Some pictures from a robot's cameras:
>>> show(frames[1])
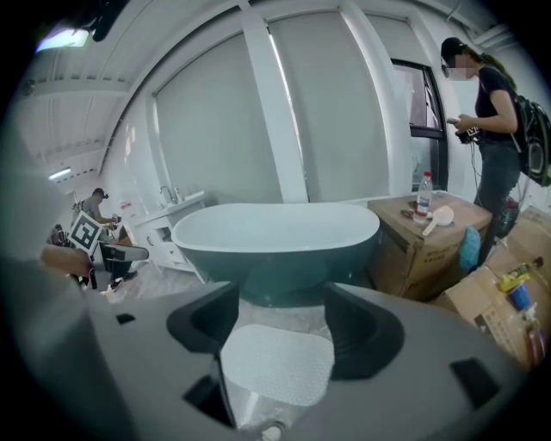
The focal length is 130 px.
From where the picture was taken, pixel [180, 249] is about 584 millimeters away.
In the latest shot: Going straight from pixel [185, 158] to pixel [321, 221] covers 1683 millimeters.
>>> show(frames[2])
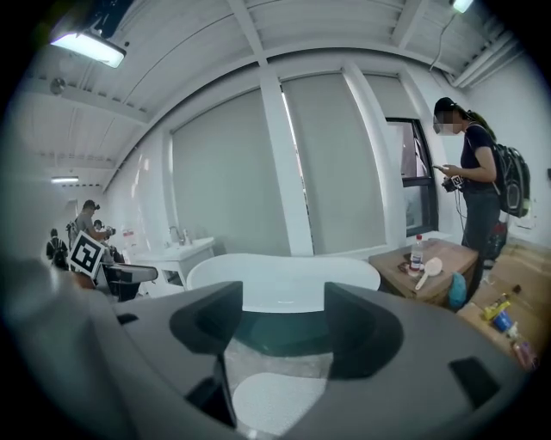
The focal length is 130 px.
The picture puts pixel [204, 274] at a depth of 882 millimeters.
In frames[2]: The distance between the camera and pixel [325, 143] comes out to 1176 millimeters.
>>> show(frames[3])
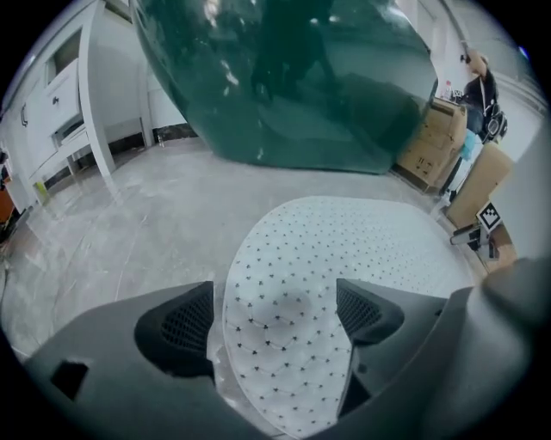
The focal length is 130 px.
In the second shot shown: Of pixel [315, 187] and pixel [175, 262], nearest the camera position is pixel [175, 262].
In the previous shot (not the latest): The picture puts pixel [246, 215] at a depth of 1389 millimeters.
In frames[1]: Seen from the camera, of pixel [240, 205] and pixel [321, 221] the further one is pixel [240, 205].
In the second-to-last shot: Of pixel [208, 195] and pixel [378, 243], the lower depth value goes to pixel [378, 243].
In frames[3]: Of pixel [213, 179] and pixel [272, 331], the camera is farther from pixel [213, 179].
